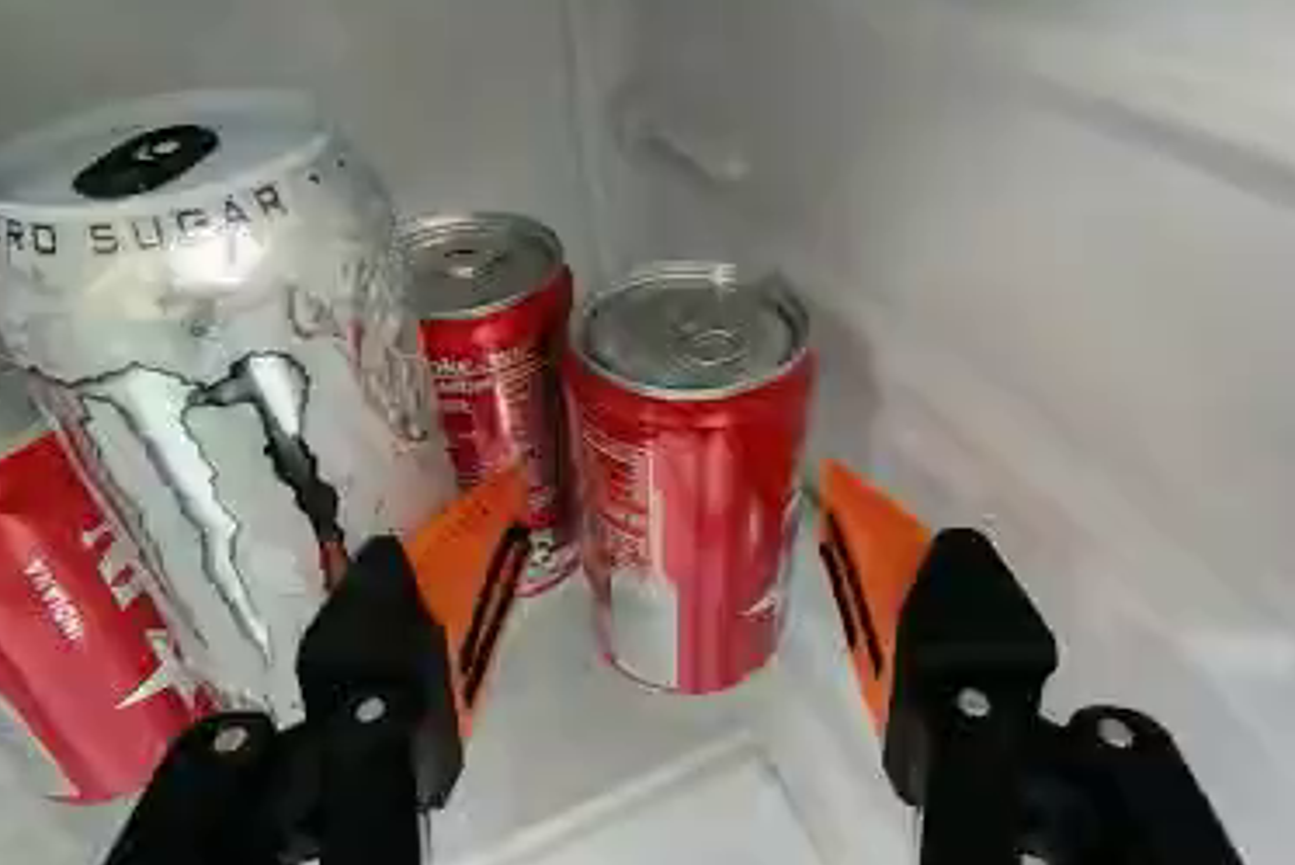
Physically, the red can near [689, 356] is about 111mm in length.
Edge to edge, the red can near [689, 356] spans 49mm.
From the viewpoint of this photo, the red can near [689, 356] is 177mm away.
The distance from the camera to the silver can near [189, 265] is 118mm.
